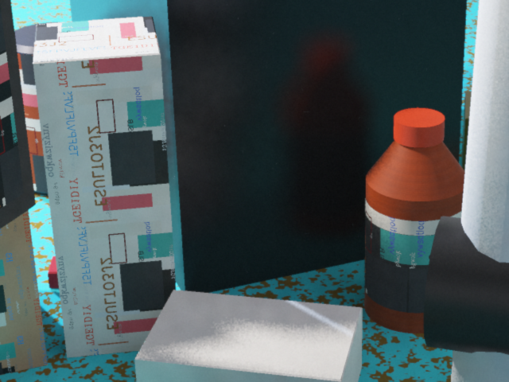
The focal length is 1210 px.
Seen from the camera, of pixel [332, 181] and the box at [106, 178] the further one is pixel [332, 181].
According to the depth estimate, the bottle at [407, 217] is 71.7 cm from the camera.
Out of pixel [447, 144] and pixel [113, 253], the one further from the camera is pixel [447, 144].
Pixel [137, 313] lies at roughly 73.0 cm from the camera.
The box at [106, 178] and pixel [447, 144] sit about 25.4 cm from each other.
